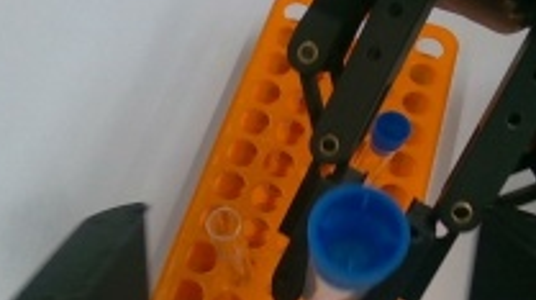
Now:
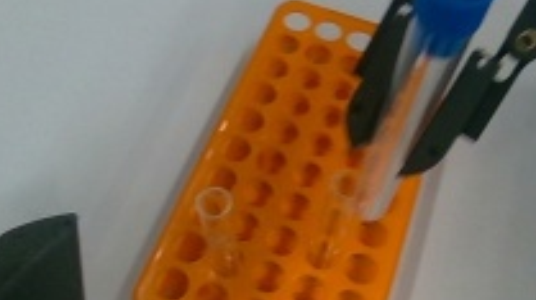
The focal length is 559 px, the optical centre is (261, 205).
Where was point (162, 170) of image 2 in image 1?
[169, 173]
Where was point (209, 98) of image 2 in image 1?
[211, 95]
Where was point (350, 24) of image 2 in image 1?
hidden
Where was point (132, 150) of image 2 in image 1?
[137, 153]
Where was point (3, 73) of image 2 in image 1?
[2, 80]
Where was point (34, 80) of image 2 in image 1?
[34, 86]
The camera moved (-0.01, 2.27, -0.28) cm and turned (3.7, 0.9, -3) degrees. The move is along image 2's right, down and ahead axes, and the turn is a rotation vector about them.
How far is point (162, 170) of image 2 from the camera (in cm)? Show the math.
Same point in image 1: (169, 173)
Lens distortion: small
Corrected for the turn = (169, 173) rotated by (-3.7, -0.9, 3) degrees = (161, 204)
Shift in y = 204 − 170 = 34 px
Pixels from centre = 204 − 205 = -1 px
Depth = (focal length × move down − pixels from centre × move ahead) ÷ shift = (559 × 2.27 − (-1) × (-0.28)) ÷ 34 = (1268.93 − 0.28) ÷ 34 = 1268.65 ÷ 34 = 37.3 cm
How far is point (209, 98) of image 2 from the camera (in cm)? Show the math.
Same point in image 1: (211, 95)
Lens distortion: small
Corrected for the turn = (211, 95) rotated by (-3.7, -0.9, 3) degrees = (208, 129)
Shift in y = 129 − 98 = 31 px
Pixels from centre = 129 − 205 = -76 px
Depth = (focal length × move down − pixels from centre × move ahead) ÷ shift = (559 × 2.27 − (-76) × (-0.28)) ÷ 31 = (1268.93 − 21.28) ÷ 31 = 1247.65 ÷ 31 = 40.2 cm
